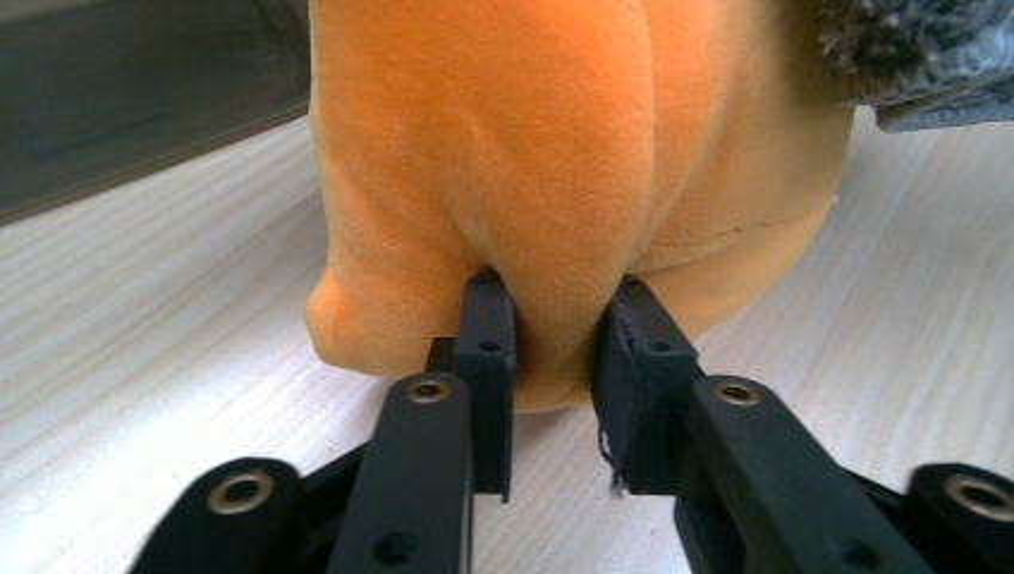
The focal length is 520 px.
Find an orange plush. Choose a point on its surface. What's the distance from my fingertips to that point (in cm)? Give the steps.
Where the fingertips would meet: pixel (551, 321), depth ≈ 11.4 cm
Orange plush: pixel (572, 142), depth ≈ 7.8 cm
Forward = object depth - fingertip depth = 7.8 - 11.4 = -3.6 cm
Right of the fingertips ≈ 0.0 cm
Down from the fingertips ≈ -2.9 cm
Total distance = sqrt(forward^2 + right^2 + down^2) = sqrt((-3.6)^2 + 0.0^2 + (-2.9)^2) = 4.6 cm
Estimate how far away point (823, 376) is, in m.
0.17
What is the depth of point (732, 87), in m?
0.10
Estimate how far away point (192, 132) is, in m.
0.20
